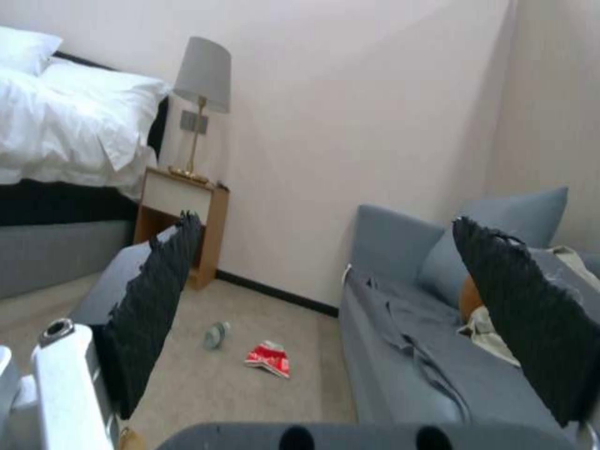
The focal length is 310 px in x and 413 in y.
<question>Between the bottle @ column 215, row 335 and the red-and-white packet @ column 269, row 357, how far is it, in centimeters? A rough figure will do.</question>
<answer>21 cm</answer>
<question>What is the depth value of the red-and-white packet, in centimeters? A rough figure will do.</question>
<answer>116 cm</answer>
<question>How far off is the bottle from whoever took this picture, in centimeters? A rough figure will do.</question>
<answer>116 cm</answer>
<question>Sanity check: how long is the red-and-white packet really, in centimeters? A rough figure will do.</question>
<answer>15 cm</answer>
